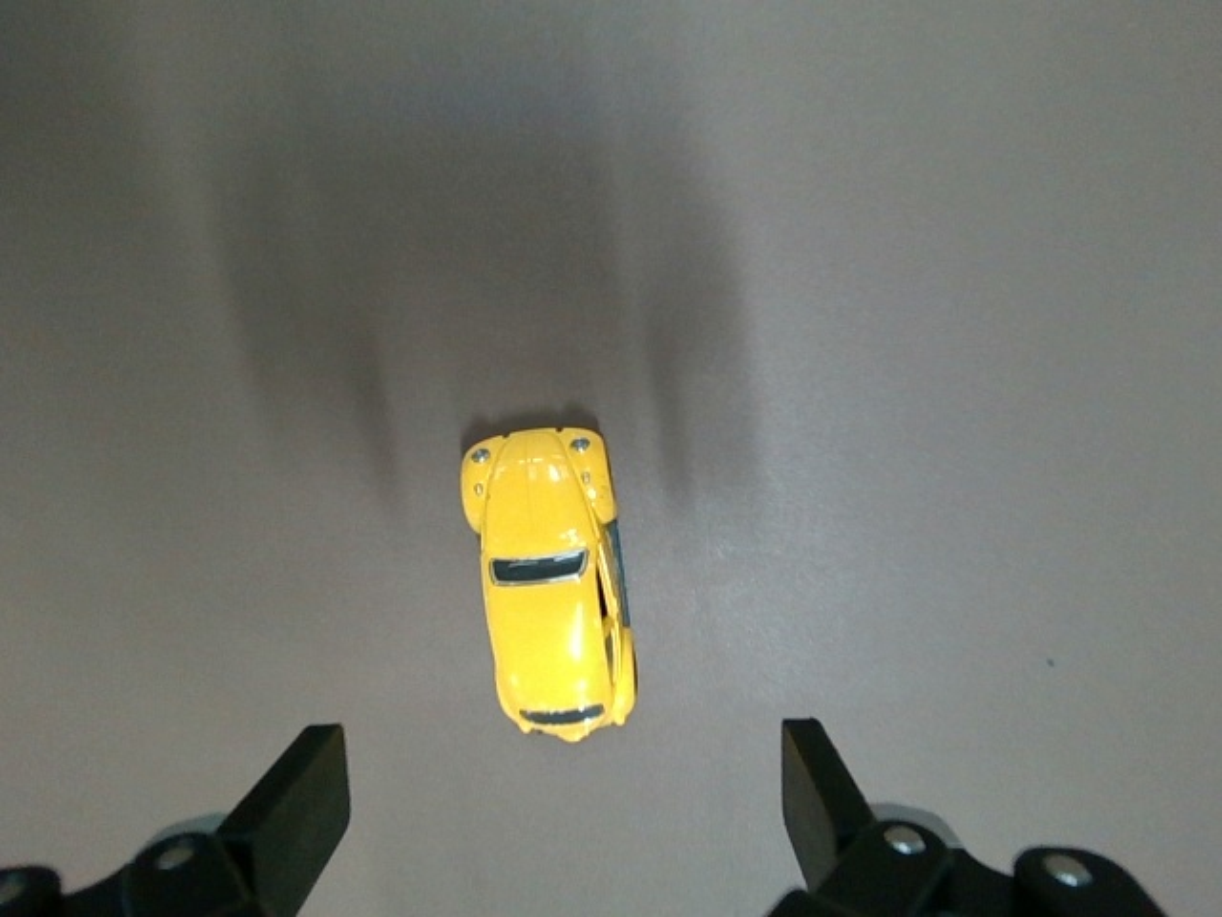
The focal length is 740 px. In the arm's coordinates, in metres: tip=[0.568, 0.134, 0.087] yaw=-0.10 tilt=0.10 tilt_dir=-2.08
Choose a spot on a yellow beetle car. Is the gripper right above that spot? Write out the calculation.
Yellow beetle car: at (547, 591)
Going straight down, the gripper lands at: (582, 640)
Gap right in the image ≈ -0.009 m
Gap up in the image ≈ 0.015 m
Image right, in the arm's axes = (cos(yaw), sin(yaw)) = (cos(-0.10), sin(-0.10)) = (0.995, -0.100)
Image up, in the arm's axes = (-sin(yaw), cos(yaw)) = (0.100, 0.995)
Move = gap right · image right + gap up · image up = -0.009 · (0.995, -0.100) + 0.015 · (0.100, 0.995) = (-0.007, 0.016) m
New position = tip + move = (0.568, 0.134) + (-0.007, 0.016) = (0.561, 0.150) m
Distance to move = √((-0.007)² + 0.016²) = 0.017 m
Lined up (within 0.02 m)? 0.017 < 0.02, so yes
